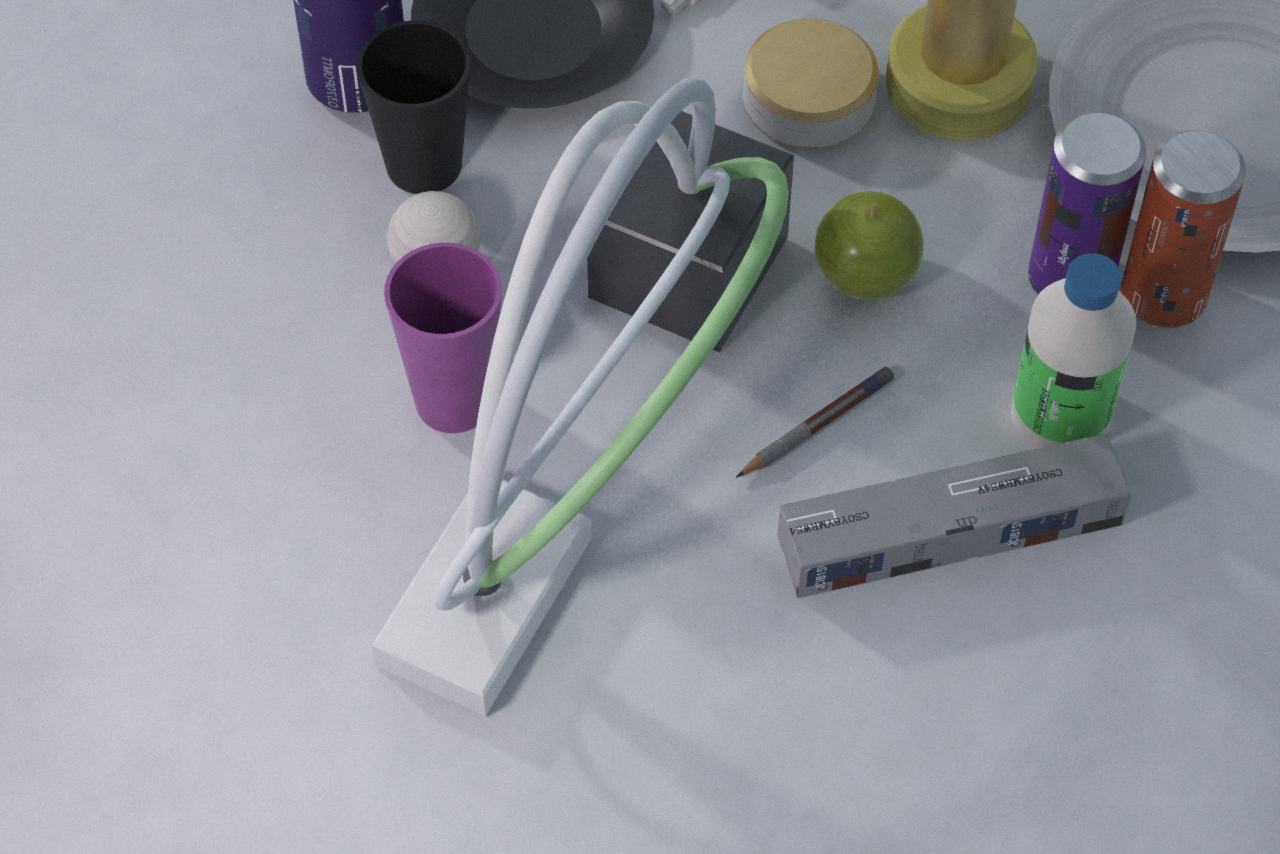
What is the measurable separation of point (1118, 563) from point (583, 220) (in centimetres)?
41.3

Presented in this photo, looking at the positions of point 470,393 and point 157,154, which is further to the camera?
point 157,154

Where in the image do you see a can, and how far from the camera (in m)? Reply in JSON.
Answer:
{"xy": [1182, 227], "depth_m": 1.603}

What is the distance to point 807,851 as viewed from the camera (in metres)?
1.507

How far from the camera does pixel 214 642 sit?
1.575 m

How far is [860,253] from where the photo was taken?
165.7cm

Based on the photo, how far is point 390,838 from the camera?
151.1 cm

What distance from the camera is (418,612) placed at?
1555 mm

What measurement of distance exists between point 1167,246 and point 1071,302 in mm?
110

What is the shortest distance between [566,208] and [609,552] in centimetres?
25.0

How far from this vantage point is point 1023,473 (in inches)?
62.74

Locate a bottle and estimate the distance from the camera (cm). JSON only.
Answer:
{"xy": [1074, 355], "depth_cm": 155.9}

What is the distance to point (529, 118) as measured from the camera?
1.780m

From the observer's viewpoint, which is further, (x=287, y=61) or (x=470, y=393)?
(x=287, y=61)

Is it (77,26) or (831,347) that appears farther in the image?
(77,26)

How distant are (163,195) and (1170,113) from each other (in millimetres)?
643

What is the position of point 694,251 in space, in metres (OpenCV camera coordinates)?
(0.030, -0.097, 1.541)

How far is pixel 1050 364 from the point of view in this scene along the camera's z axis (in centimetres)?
157.3

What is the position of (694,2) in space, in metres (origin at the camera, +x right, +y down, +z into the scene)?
(0.036, -0.279, 1.826)
